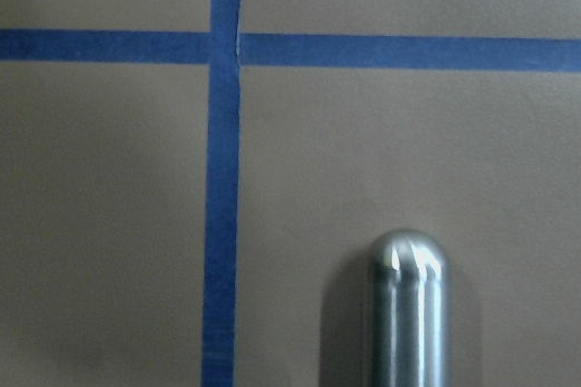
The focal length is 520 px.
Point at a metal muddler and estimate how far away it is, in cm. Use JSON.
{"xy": [407, 326], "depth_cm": 14.6}
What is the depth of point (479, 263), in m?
0.16
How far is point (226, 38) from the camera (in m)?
0.16
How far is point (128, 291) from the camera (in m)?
0.16
